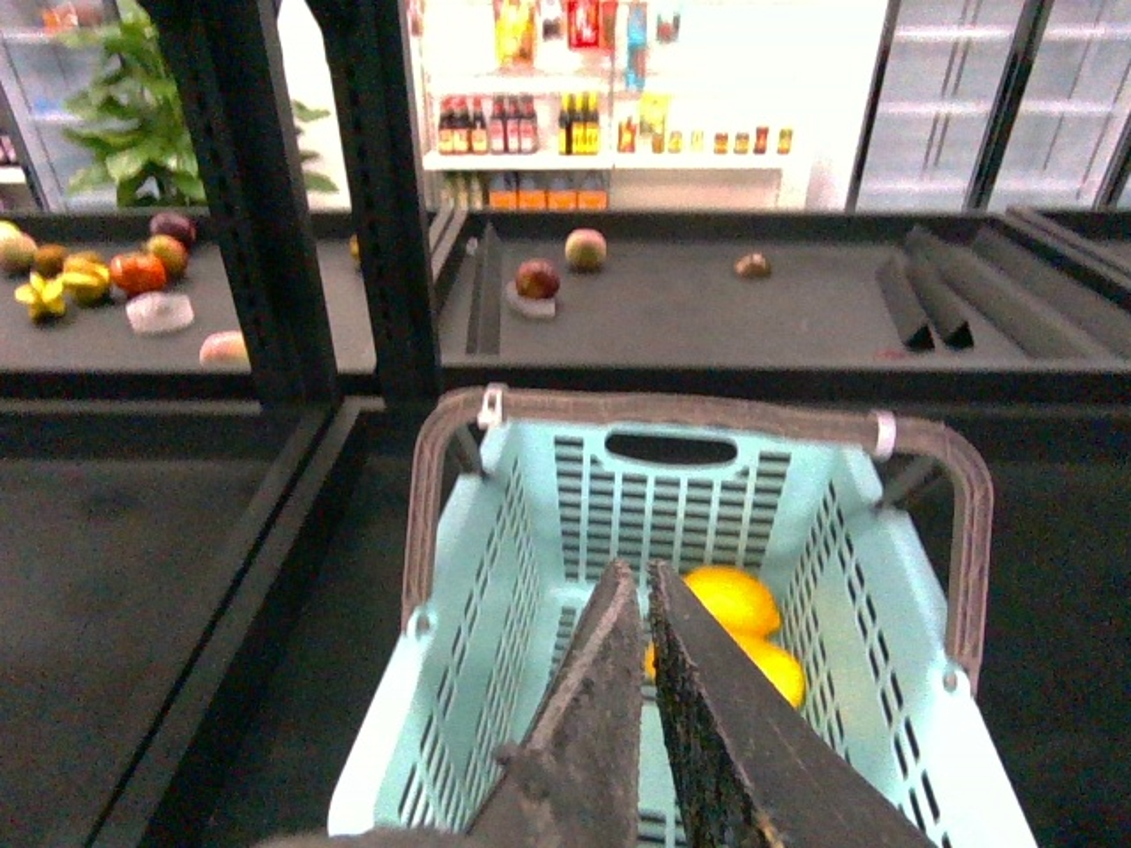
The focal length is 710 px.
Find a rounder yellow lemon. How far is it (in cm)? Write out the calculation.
Pixel: (739, 601)
Edge pixels: (703, 565), (771, 633)
Size in the image = √((771 − 703)² + (633 − 565)²) = 96 px
Real size ≈ 7.8 cm
Distance = focal length × real size / size in the image = 710 × 7.8 / 96 = 57.7 cm
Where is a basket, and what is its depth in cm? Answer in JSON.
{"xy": [790, 511], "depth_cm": 59.7}
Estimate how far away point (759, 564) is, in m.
0.626
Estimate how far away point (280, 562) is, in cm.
62.5
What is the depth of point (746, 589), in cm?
59.1
